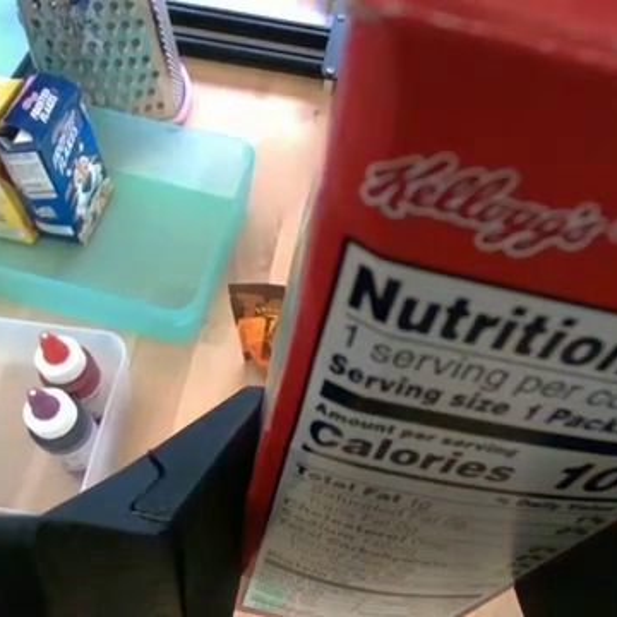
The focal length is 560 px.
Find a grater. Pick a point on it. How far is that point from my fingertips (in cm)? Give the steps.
Where the fingertips would meet: at (366, 411), depth ≈ 11.0 cm
Grater: at (98, 40), depth ≈ 50.2 cm
Ahead = object depth - fingertip depth = 50.2 - 11.0 = 39.2 cm
Right of the fingertips ≈ -20.8 cm
Down from the fingertips ≈ -26.9 cm
Distance = sqrt(ahead^2 + right^2 + down^2) = sqrt(39.2^2 + (-20.8)^2 + (-26.9)^2) = 51.9 cm
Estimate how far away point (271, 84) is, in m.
0.636
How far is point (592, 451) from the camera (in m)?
0.047
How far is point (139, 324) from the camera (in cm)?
44.3
